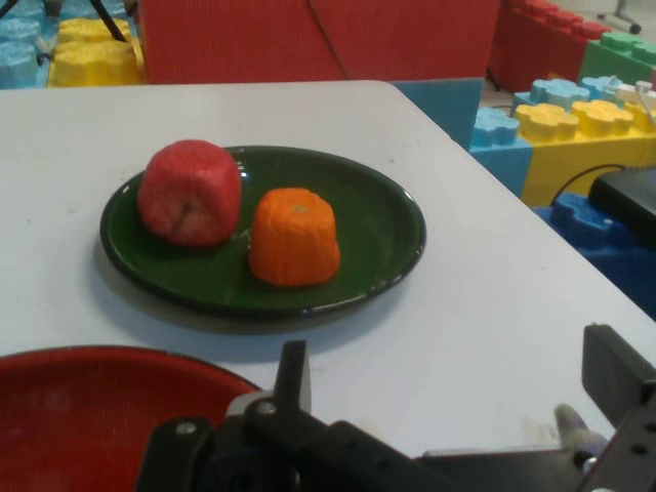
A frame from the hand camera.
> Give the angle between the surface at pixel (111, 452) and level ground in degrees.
20 deg
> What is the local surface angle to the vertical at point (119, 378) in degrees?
36 deg
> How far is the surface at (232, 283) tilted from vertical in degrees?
88 deg
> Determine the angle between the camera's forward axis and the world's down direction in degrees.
57 deg
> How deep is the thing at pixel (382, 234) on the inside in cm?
3 cm
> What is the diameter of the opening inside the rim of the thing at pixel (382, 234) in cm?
21 cm
